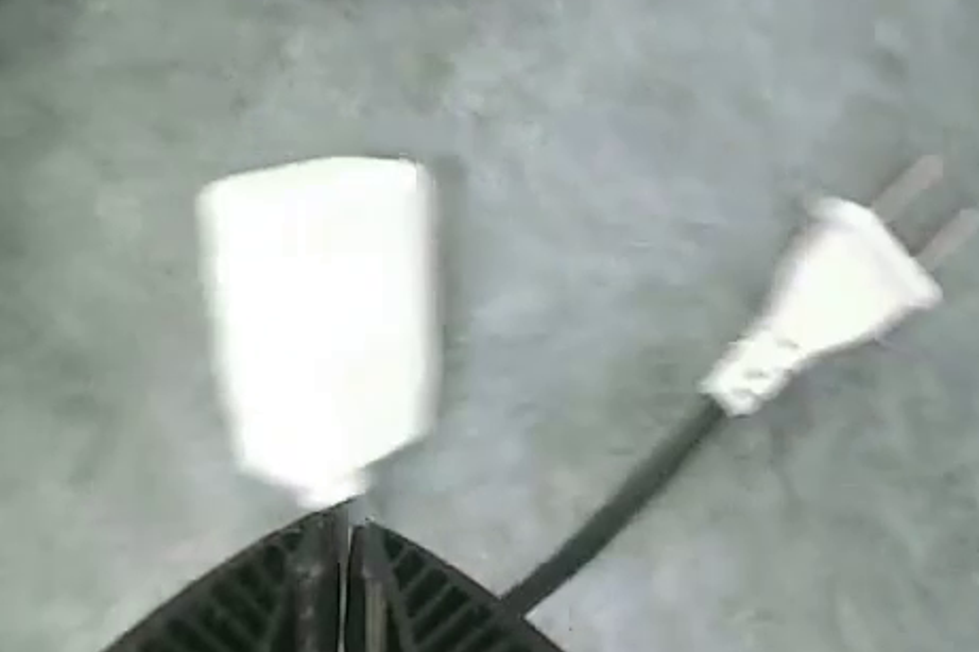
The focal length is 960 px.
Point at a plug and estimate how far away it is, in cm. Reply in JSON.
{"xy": [850, 281], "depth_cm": 18.4}
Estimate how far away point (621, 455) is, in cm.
20.1
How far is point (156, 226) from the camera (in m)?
0.185
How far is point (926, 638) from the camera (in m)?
0.215
